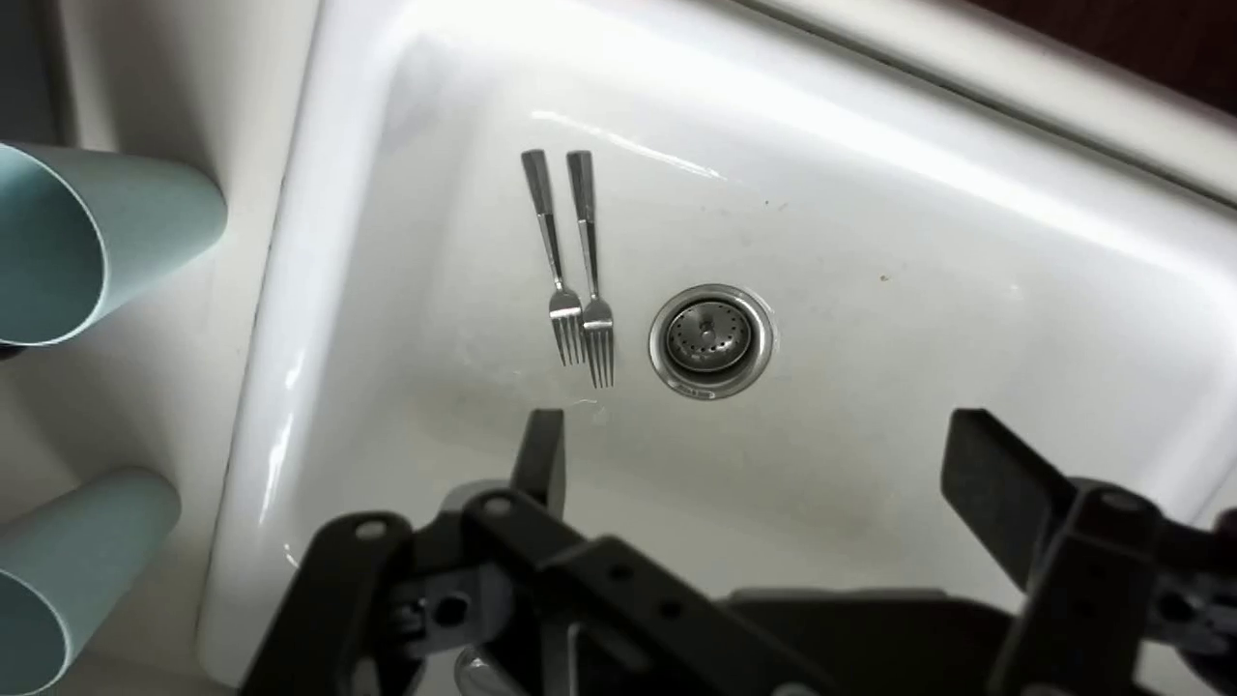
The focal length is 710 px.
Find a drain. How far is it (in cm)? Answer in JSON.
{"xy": [709, 338], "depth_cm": 65.7}
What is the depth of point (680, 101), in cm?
54.3
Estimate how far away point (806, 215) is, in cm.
60.8
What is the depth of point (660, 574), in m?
0.092
